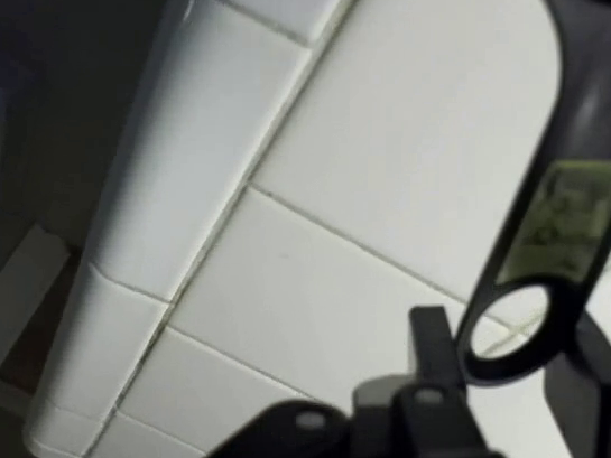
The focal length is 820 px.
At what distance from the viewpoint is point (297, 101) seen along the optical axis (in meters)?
0.235

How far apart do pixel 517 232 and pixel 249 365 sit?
254 mm

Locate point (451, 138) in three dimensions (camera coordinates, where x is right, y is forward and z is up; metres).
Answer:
(0.040, 0.227, 0.025)

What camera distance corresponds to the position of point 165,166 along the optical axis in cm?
27.5

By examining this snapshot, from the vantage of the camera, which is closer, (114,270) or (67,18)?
(114,270)

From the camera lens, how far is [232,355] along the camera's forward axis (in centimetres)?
36.4

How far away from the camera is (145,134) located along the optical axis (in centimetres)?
26.8

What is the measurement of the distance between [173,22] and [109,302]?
0.161m

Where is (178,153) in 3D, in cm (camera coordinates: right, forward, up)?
(-4.0, 26.8, 2.4)

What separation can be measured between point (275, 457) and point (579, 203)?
5.9 centimetres

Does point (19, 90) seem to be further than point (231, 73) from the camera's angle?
Yes

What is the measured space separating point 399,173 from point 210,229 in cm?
8.2

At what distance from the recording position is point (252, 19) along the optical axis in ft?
0.714

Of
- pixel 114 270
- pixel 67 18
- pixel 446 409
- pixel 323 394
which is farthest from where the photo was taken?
pixel 67 18

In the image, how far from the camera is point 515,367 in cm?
15.4

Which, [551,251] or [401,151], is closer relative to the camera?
[551,251]

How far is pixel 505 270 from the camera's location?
5.22 inches

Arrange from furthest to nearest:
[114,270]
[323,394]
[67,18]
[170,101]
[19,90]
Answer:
[19,90] → [67,18] → [323,394] → [114,270] → [170,101]

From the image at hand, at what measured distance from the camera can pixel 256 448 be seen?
112 millimetres

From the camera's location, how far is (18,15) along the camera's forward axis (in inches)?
64.16

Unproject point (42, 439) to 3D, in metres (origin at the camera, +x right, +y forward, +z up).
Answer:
(-0.165, 0.524, -0.133)

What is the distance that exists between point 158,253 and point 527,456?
7.03 inches

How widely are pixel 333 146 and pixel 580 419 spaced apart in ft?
0.409
